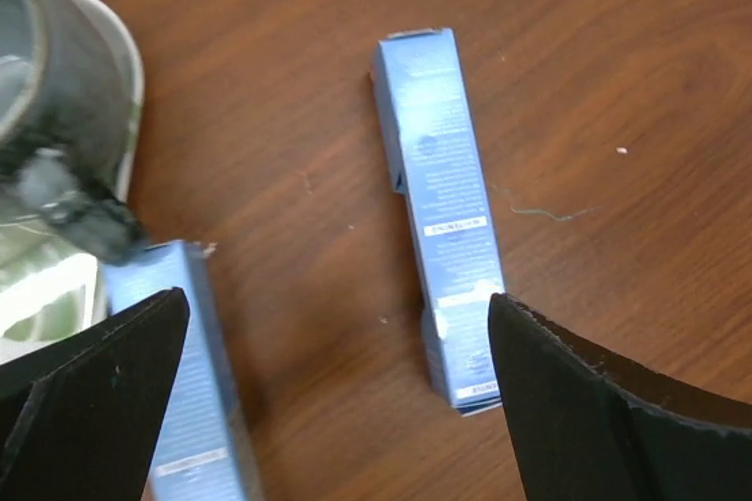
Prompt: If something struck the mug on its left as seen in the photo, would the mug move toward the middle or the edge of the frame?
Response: The middle.

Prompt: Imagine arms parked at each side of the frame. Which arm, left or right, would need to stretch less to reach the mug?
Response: Left.

